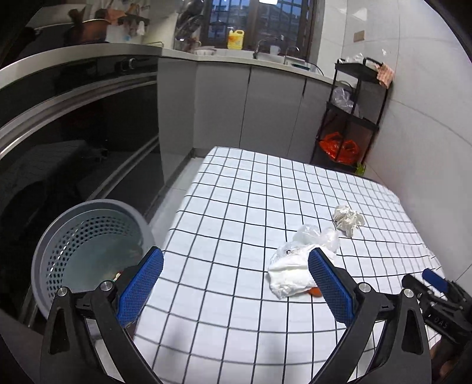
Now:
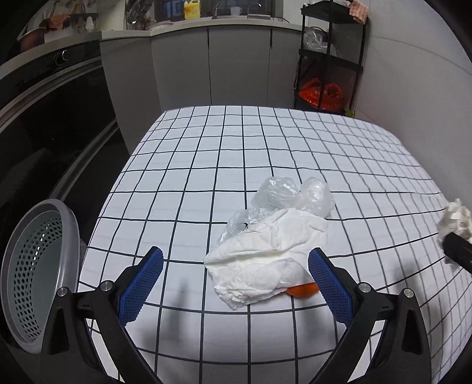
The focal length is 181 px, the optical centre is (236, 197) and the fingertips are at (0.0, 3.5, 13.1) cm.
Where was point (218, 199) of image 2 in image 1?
[268, 232]
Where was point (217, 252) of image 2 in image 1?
[276, 264]
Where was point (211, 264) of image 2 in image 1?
[271, 270]
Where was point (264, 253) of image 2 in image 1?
[302, 267]
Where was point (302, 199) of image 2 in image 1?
[322, 240]
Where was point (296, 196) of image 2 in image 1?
[319, 238]
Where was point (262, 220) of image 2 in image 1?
[301, 249]
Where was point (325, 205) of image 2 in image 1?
[334, 245]
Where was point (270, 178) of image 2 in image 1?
[306, 225]
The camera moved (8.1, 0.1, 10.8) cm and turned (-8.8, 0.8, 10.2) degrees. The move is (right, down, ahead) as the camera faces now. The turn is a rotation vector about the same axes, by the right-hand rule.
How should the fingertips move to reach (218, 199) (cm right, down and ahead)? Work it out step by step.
In image 1: (268, 232)
Lens distortion: small
Without the rotation = (268, 232) rotated by (8.8, -0.8, -10.2) degrees = (268, 198)
Parallax in x = 268 - 218 = 50 px
Pixels from centre = 268 - 236 = 32 px
Depth = (focal length * move right - pixels from centre * move ahead) / parallax = (181 * 8.1 - 32 * 10.8) / 50 = (1466.1 - 345.6) / 50 = 1120.5 / 50 = 22.4 cm
Right of the camera = (x - centre x) * depth / focal length = (218 - 236) * 22.4 / 181 = -2.2 cm
Down from the camera = (y - centre y) * depth / focal length = (199 - 197) * 22.4 / 181 = 0.2 cm
Offset = (right, down, depth) - fingertips = (-2.2, 0.2, 22.4) - (0.0, 3.5, 13.1) = (-2.2, -3.3, 9.3) cm
Would the fingertips close on that exact spot? no
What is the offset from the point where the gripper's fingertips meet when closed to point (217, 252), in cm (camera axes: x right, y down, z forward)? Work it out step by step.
In image 1: (276, 264)
Lens distortion: too large to triangulate
Estimated depth ~ 14.1 cm
Right of the camera = (x - centre x) * depth / focal length = (217 - 236) * 14.1 / 181 = -1.5 cm
Down from the camera = (y - centre y) * depth / focal length = (252 - 197) * 14.1 / 181 = 4.3 cm
Offset = (right, down, depth) - fingertips = (-1.5, 4.3, 14.1) - (0.0, 3.5, 13.1) = (-1.5, 0.8, 1.0) cm
Would the fingertips close on that exact spot? maybe
